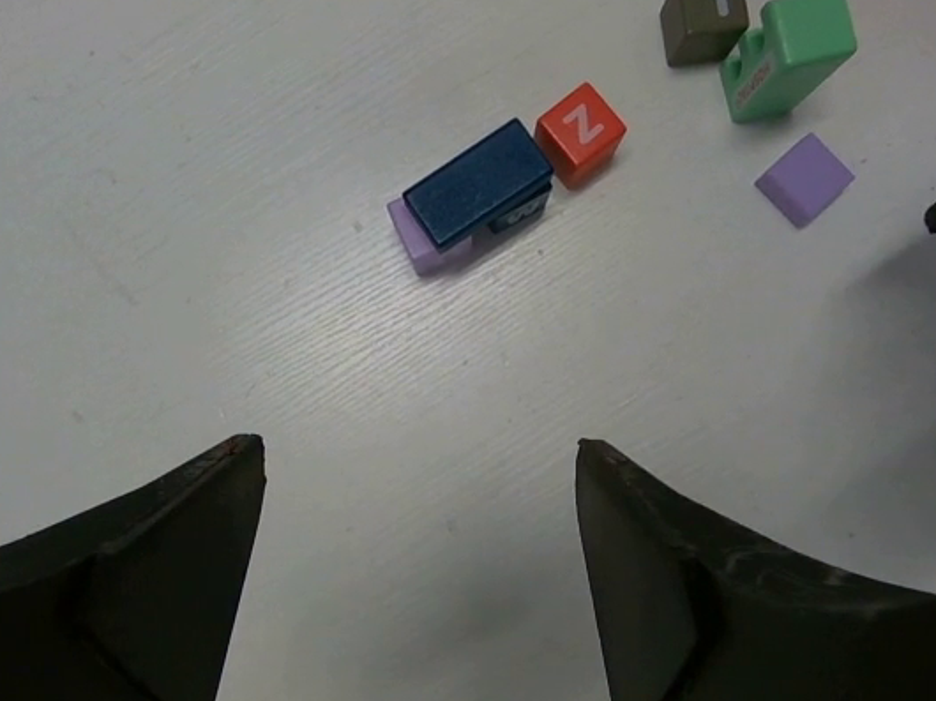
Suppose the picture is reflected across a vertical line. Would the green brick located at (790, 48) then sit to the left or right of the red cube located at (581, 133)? left
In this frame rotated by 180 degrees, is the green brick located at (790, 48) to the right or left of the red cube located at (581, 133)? left
